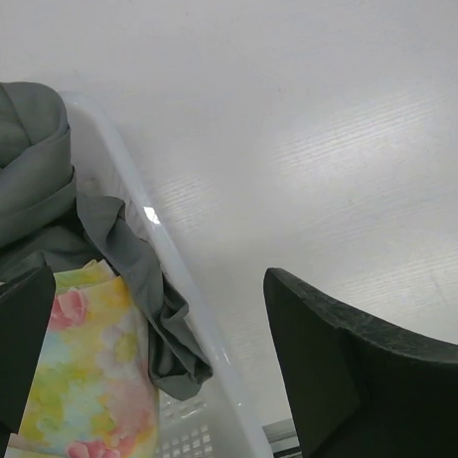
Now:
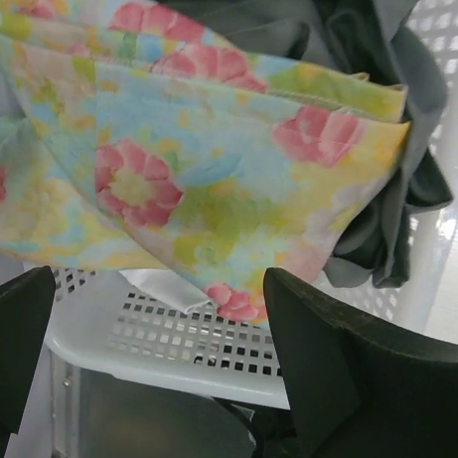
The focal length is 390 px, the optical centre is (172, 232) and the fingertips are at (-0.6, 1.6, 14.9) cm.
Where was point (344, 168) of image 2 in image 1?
[92, 320]
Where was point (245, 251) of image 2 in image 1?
[73, 406]
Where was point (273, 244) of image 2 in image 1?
[90, 391]
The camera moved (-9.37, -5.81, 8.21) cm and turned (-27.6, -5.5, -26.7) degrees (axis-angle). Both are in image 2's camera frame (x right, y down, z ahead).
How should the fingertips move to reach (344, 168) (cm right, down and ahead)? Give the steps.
Match in image 1: (92, 320)
Lens distortion: small
With the camera's turn undone = (92, 320) rotated by (27.6, 5.5, 26.7) degrees = (141, 97)
Disparity in x = 141 - 344 = -203 px
Pixels from centre = 141 - 172 = -31 px
Depth = (focal length * move right - pixels from centre * move ahead) / disparity = (390 * (-9.37) - (-31) * 8.21) / (-203) = (-3654.3 - (-254.51)) / (-203) = -3399.79 / (-203) = 16.7 cm
Right of the camera = (x - centre x) * depth / focal length = (344 - 172) * 16.7 / 390 = 7.4 cm
Down from the camera = (y - centre y) * depth / focal length = (168 - 232) * 16.7 / 390 = -2.7 cm
Offset = (right, down, depth) - fingertips = (7.4, -2.7, 16.7) - (-0.6, 1.6, 14.9) = (8.0, -4.3, 1.8) cm
Between the fingers? no
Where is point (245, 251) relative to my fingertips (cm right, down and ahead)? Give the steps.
Match in image 1: (73, 406)
Lens distortion: small
With the camera's turn undone = (73, 406) rotated by (27.6, 5.5, 26.7) degrees = (96, 164)
Disparity in x = 96 - 245 = -149 px
Pixels from centre = 96 - 172 = -76 px
Depth = (focal length * move right - pixels from centre * move ahead) / disparity = (390 * (-9.37) - (-76) * 8.21) / (-149) = (-3654.3 - (-623.96)) / (-149) = -3030.34 / (-149) = 20.3 cm
Right of the camera = (x - centre x) * depth / focal length = (245 - 172) * 20.3 / 390 = 3.8 cm
Down from the camera = (y - centre y) * depth / focal length = (251 - 232) * 20.3 / 390 = 1.0 cm
Offset = (right, down, depth) - fingertips = (3.8, 1.0, 20.3) - (-0.6, 1.6, 14.9) = (4.4, -0.6, 5.4) cm
Between the fingers? no
